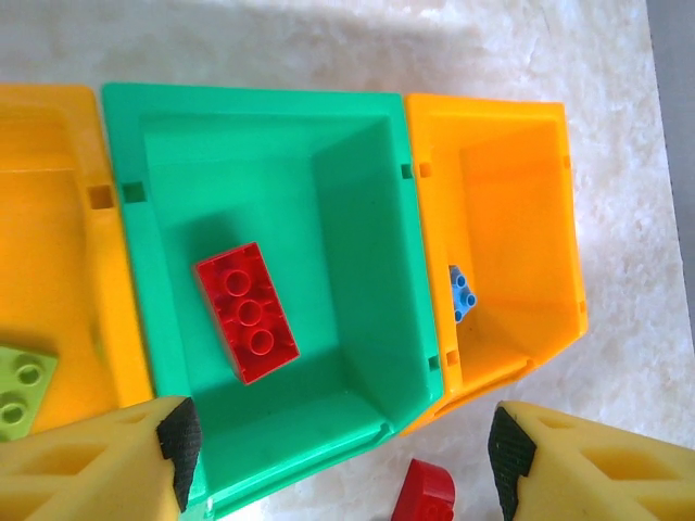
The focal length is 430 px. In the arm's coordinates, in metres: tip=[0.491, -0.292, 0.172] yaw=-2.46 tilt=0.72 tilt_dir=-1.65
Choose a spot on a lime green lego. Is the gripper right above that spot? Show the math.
Lime green lego: pixel (27, 371)
Where the gripper would land: (195, 341)
Gap right in the image ≈ -0.070 m
Gap up in the image ≈ -0.008 m
Image right, in the arm's axes = (cos(yaw), sin(yaw)) = (cos(-2.46), sin(-2.46)) = (-0.777, -0.630)
Image up, in the arm's axes = (-sin(yaw), cos(yaw)) = (0.630, -0.777)
Move = gap right × image right + gap up × image up = -0.070 × (-0.777, -0.630) + (-0.008) × (0.630, -0.777) = (0.049, 0.050) m
Target = tip + move = (0.491, -0.292) + (0.049, 0.050) = (0.540, -0.242) m
Distance to move = √(0.049² + 0.050²) = 0.070 m
Lined up (within 0.02 m)? 0.070 ≥ 0.02, so no
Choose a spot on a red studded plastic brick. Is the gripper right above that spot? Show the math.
Red studded plastic brick: pixel (235, 279)
Where the gripper would land: (195, 341)
Gap right in the image ≈ 0.014 m
Gap up in the image ≈ 0.031 m
Image right, in the arm's axes = (cos(yaw), sin(yaw)) = (cos(-2.46), sin(-2.46)) = (-0.777, -0.630)
Image up, in the arm's axes = (-sin(yaw), cos(yaw)) = (0.630, -0.777)
Move = gap right × image right + gap up × image up = 0.014 × (-0.777, -0.630) + 0.031 × (0.630, -0.777) = (0.009, -0.033) m
Target = tip + move = (0.491, -0.292) + (0.009, -0.033) = (0.500, -0.325) m
Distance to move = √(0.009² + (-0.033)²) = 0.034 m
Lined up (within 0.02 m)? 0.034 ≥ 0.02, so no
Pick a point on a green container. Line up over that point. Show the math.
Green container: pixel (302, 174)
Where the gripper would land: (195, 341)
Gap right in the image ≈ 0.058 m
Gap up in the image ≈ 0.092 m
Image right, in the arm's axes = (cos(yaw), sin(yaw)) = (cos(-2.46), sin(-2.46)) = (-0.777, -0.630)
Image up, in the arm's axes = (-sin(yaw), cos(yaw)) = (0.630, -0.777)
Move = gap right × image right + gap up × image up = 0.058 × (-0.777, -0.630) + 0.092 × (0.630, -0.777) = (0.013, -0.108) m
Target = tip + move = (0.491, -0.292) + (0.013, -0.108) = (0.504, -0.400) m
Distance to move = √(0.013² + (-0.108)²) = 0.109 m
Lined up before moving (within 0.02 m)? 0.109 ≥ 0.02, so no
